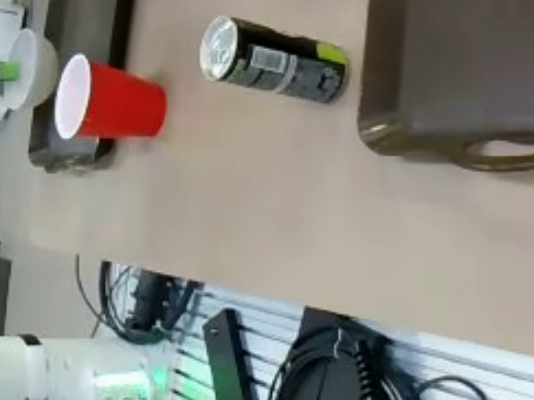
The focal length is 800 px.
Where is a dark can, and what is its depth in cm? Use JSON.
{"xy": [242, 53], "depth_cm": 58.7}
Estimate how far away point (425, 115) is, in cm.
56.6
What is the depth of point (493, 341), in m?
0.506
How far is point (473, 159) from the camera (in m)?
0.486
